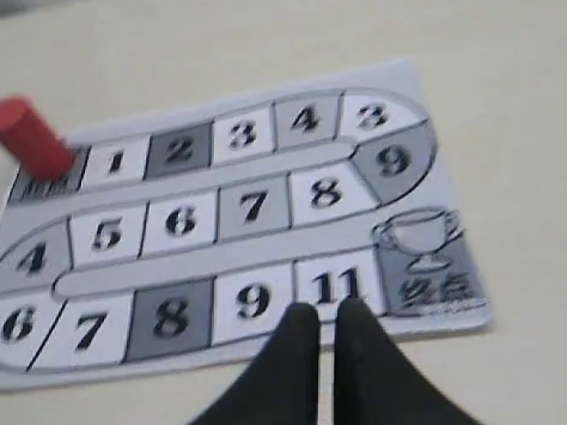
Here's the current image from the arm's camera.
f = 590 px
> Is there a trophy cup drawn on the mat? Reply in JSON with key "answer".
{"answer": "yes"}
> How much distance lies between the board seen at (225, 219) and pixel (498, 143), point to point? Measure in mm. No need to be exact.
Approx. 170 millimeters
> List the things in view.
numbered game board, red cylinder, dark gripper tip, pale tabletop
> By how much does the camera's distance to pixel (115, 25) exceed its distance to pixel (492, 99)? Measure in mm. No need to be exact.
Approx. 176 millimeters
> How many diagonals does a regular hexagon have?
9 diagonals
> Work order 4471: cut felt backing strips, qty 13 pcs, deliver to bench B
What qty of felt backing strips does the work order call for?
13 pcs
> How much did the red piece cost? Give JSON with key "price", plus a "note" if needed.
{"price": null, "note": "can't tell the price from a photo"}
